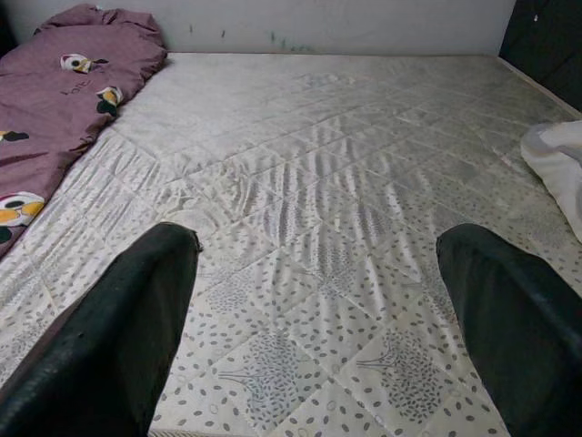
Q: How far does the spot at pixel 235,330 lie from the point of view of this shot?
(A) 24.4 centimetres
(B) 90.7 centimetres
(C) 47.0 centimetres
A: C
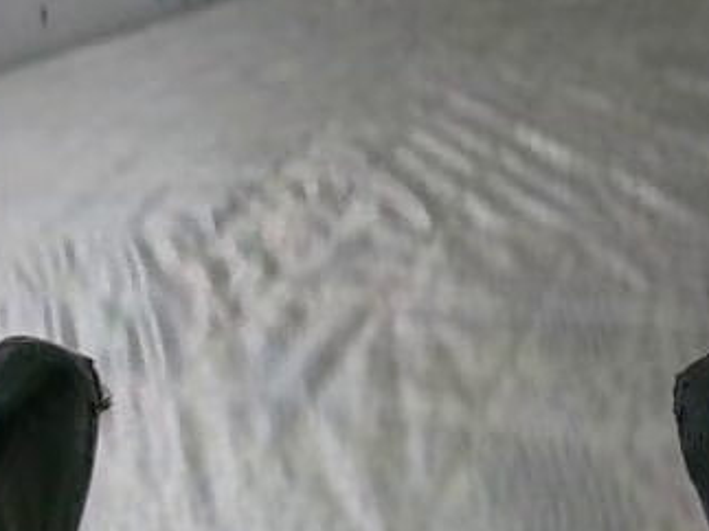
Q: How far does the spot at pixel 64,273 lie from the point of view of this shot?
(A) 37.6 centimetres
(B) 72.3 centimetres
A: B
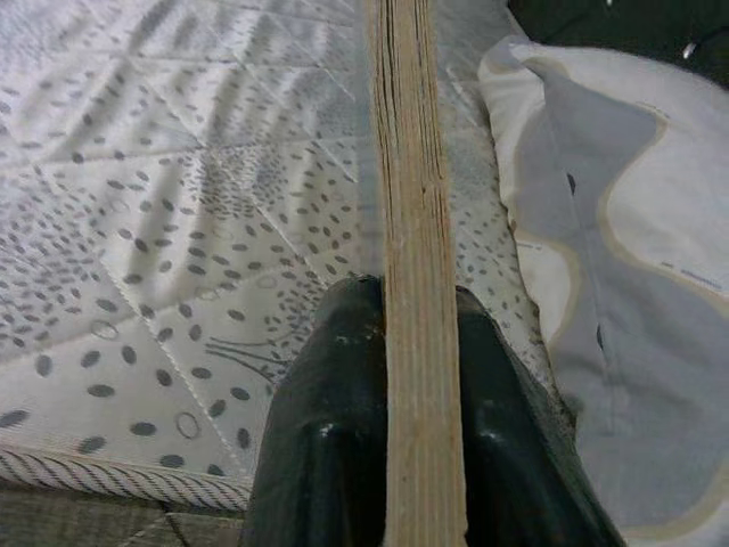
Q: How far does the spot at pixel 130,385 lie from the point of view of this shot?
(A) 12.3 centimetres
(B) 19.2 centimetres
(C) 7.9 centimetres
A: B
